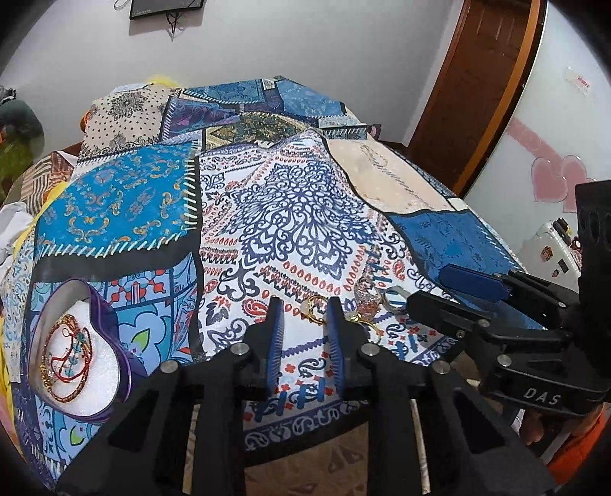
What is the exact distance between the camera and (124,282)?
151mm

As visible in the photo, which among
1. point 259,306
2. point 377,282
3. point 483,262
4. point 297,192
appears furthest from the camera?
point 483,262

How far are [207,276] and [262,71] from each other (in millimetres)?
1474

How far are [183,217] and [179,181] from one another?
0.052 meters

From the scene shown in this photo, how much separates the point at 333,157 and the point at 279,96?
510 mm

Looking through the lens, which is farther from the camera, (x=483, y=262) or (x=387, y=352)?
(x=483, y=262)

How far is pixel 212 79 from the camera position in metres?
1.040

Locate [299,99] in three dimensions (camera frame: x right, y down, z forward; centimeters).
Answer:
(-2.1, -44.9, 61.9)

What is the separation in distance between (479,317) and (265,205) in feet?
0.532

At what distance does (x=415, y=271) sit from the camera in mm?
171

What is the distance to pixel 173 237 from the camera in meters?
0.192

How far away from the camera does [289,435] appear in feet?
0.253

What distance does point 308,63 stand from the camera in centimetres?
117.3

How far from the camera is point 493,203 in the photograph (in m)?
0.890

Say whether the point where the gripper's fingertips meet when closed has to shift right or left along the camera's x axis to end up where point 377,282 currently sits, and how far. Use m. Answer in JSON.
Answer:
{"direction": "right", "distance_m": 0.050}

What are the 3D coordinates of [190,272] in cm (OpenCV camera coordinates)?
(-8.6, 1.9, 16.0)

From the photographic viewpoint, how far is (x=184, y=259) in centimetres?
17.0

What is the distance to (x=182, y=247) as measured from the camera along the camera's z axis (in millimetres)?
181

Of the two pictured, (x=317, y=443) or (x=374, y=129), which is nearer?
(x=317, y=443)

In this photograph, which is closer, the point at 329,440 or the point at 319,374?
the point at 329,440

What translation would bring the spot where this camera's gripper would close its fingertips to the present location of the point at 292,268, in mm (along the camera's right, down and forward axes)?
(-8, -21, 18)

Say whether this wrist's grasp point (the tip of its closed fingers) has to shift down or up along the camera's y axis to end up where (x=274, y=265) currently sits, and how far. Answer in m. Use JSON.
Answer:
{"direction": "up", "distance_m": 0.023}

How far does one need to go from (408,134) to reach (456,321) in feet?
7.797

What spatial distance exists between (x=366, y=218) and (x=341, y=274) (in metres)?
0.070

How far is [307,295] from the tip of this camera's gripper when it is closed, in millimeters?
11

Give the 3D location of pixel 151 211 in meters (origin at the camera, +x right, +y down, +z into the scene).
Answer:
(-0.159, -0.036, 0.202)

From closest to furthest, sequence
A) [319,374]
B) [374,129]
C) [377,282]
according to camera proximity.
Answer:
[319,374] → [377,282] → [374,129]
